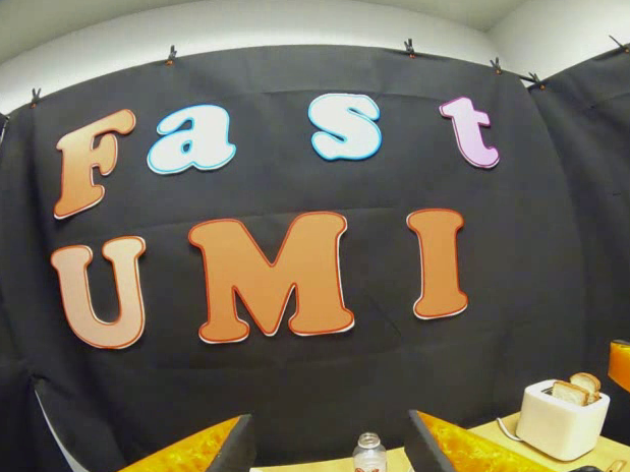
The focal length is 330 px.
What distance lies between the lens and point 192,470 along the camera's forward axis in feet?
0.247

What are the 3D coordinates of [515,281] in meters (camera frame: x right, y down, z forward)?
(0.523, 0.115, 0.727)

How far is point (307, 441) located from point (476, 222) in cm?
76.9

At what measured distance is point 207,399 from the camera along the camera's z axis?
2.219ft

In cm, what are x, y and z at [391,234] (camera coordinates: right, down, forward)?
(17.5, -0.7, 73.4)

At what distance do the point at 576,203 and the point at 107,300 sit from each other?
4.501 ft

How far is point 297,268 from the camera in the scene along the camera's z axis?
71.6cm

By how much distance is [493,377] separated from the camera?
697 mm

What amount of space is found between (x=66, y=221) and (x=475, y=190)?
3.598ft

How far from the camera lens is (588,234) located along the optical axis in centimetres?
72.0

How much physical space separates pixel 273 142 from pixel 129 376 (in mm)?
769

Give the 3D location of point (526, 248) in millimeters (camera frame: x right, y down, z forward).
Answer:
(564, 17, 740)

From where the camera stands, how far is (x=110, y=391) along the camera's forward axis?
67.1cm

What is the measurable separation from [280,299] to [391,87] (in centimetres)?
70.3

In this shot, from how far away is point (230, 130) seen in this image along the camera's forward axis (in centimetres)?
75.8

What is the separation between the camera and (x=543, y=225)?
2.468 ft

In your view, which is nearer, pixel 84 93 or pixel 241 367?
pixel 241 367

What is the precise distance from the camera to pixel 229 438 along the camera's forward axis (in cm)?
10.3

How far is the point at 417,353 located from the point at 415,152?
0.563m

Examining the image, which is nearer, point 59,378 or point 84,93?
point 59,378
